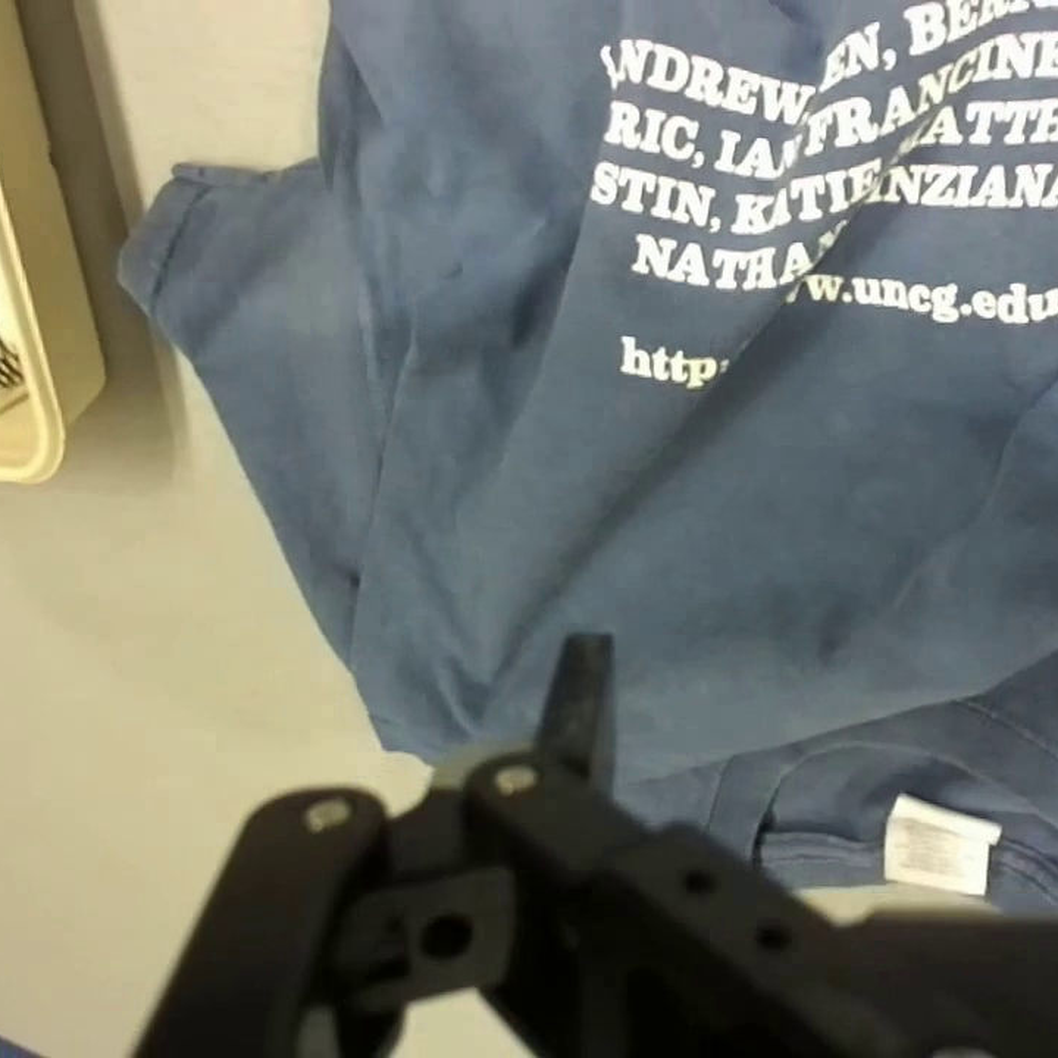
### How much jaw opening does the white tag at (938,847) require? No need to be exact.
0.03 metres

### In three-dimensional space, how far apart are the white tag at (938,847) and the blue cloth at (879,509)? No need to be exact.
0.13 metres

